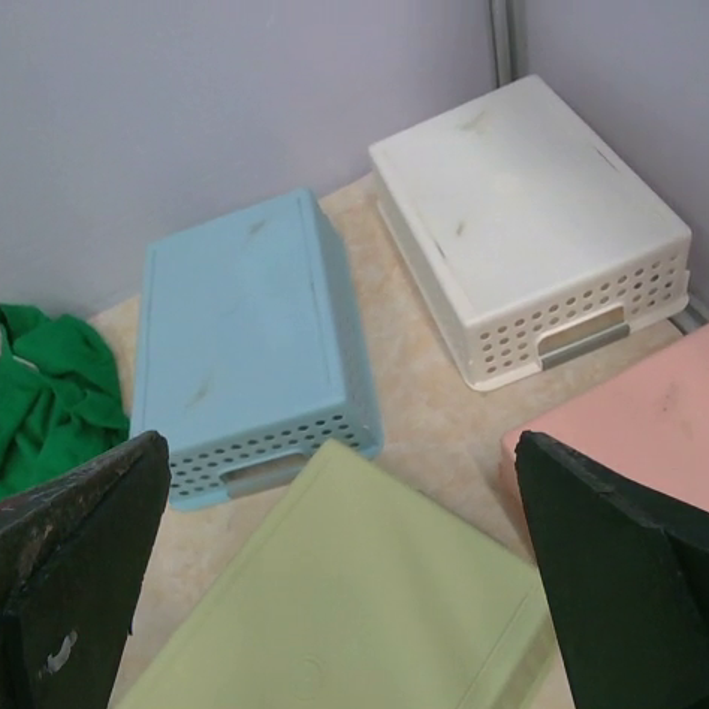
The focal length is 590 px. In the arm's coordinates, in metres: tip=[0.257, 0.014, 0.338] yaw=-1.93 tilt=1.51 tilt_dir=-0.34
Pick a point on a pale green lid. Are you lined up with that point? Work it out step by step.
Pale green lid: at (365, 605)
Spot straight below the gripper: (472, 637)
Error right in the picture ≈ -0.064 m
Error up in the picture ≈ 0.022 m
Picture right, in the arm's axes = (cos(yaw), sin(yaw)) = (cos(-1.93), sin(-1.93)) = (-0.352, -0.936)
Picture up, in the arm's axes = (-sin(yaw), cos(yaw)) = (0.936, -0.352)
Move = error right * picture right + error up * picture up = -0.064 * (-0.352, -0.936) + 0.022 * (0.936, -0.352) = (0.043, 0.052) m
Target = tip + move = (0.257, 0.014) + (0.043, 0.052) = (0.300, 0.066) m
Length of the move = sqrt(0.043^2 + 0.052^2) = 0.067 m
Lined up (within 0.02 m)? 0.067 >= 0.02, so no
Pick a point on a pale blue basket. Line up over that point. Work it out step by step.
Pale blue basket: at (252, 374)
Spot straight below the gripper: (472, 637)
Error right in the picture ≈ -0.158 m
Error up in the picture ≈ 0.209 m
Picture right, in the arm's axes = (cos(yaw), sin(yaw)) = (cos(-1.93), sin(-1.93)) = (-0.352, -0.936)
Picture up, in the arm's axes = (-sin(yaw), cos(yaw)) = (0.936, -0.352)
Move = error right * picture right + error up * picture up = -0.158 * (-0.352, -0.936) + 0.209 * (0.936, -0.352) = (0.251, 0.074) m
Target = tip + move = (0.257, 0.014) + (0.251, 0.074) = (0.508, 0.088) m
Length of the move = sqrt(0.251^2 + 0.074^2) = 0.262 m
Lined up before the move (within 0.02 m)? 0.262 >= 0.02, so no
